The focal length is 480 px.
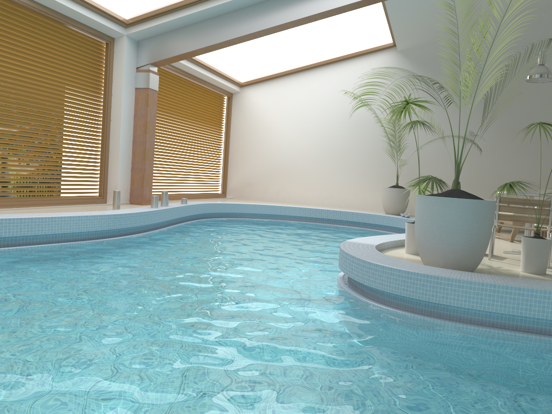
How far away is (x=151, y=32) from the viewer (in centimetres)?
864

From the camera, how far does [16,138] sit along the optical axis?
282 inches

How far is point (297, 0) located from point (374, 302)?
5869 mm

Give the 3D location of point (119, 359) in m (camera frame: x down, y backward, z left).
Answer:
(0.77, -2.41, 0.79)

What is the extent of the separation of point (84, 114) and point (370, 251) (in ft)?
20.3

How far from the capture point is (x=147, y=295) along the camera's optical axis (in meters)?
3.65

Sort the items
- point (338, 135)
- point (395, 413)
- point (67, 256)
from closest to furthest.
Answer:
point (395, 413)
point (67, 256)
point (338, 135)

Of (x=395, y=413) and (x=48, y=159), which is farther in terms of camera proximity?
(x=48, y=159)

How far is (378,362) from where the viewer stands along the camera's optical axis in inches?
103

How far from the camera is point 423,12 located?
388 inches

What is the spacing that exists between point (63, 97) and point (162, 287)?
17.8ft

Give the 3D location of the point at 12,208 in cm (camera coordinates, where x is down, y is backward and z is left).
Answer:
(2, -686, 378)

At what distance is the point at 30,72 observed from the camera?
724cm

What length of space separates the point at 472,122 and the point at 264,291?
9.58m

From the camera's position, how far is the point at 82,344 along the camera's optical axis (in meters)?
2.58

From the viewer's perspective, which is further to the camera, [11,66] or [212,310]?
[11,66]

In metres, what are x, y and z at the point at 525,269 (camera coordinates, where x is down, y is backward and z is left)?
(0.57, -4.38, -2.29)

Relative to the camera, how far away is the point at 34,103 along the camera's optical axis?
7410mm

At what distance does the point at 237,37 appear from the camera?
27.3ft

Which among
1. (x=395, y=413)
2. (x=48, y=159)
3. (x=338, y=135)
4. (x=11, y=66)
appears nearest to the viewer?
(x=395, y=413)

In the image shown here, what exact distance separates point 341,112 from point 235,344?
10.8 metres

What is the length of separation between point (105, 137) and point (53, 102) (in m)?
1.14

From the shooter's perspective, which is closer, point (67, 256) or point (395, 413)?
point (395, 413)
